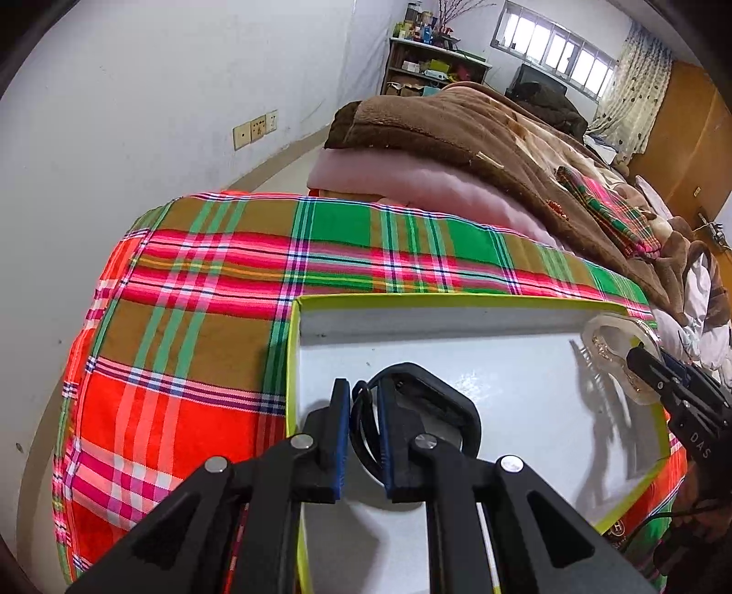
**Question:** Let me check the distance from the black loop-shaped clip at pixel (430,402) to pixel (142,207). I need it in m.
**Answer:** Measured in 3D, the distance from the black loop-shaped clip at pixel (430,402) to pixel (142,207) is 0.849 m.

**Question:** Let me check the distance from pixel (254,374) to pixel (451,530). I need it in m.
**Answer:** Measured in 3D, the distance from pixel (254,374) to pixel (451,530) is 0.119 m.

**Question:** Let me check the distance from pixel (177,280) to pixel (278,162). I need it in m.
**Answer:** Measured in 3D, the distance from pixel (177,280) to pixel (278,162) is 1.167 m.

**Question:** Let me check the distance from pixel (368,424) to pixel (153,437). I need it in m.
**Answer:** Measured in 3D, the distance from pixel (368,424) to pixel (153,437) is 0.110 m.

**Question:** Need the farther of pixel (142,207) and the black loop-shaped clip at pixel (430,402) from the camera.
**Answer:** Comparing the black loop-shaped clip at pixel (430,402) and pixel (142,207), the more distant object is pixel (142,207).

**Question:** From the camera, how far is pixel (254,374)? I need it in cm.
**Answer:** Seen from the camera, pixel (254,374) lies at a depth of 13.6 cm.

